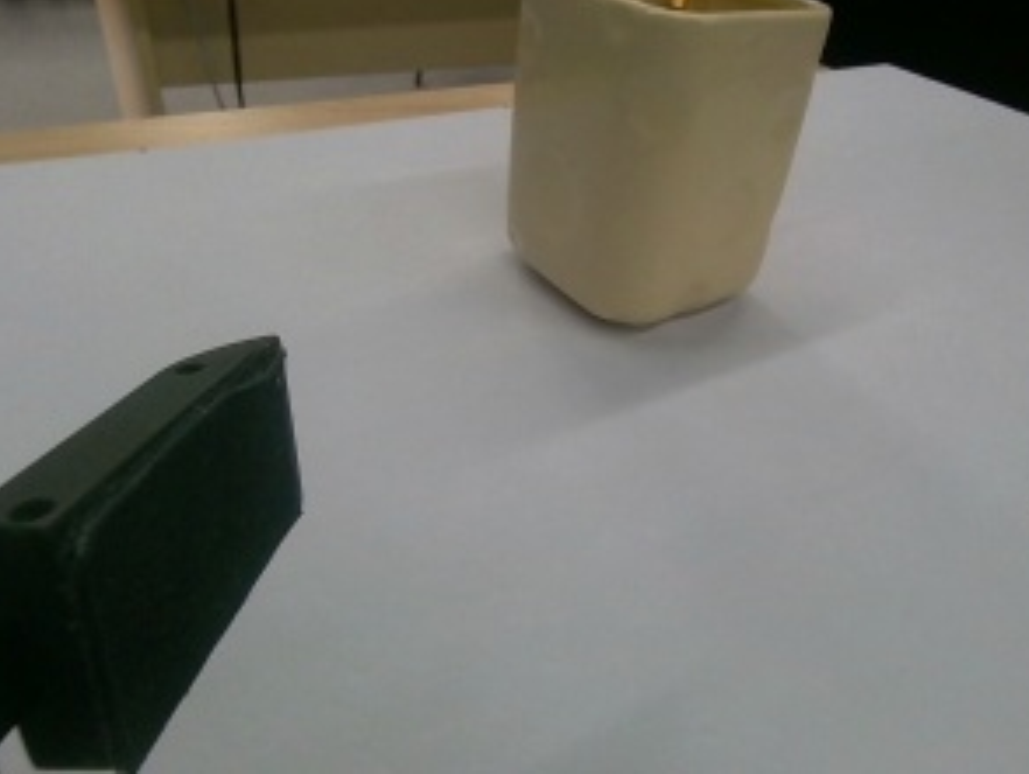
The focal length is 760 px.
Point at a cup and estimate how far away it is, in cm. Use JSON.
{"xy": [659, 92], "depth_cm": 22.3}
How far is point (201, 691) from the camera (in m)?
0.16
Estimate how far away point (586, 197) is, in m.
0.26
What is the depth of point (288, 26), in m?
1.48
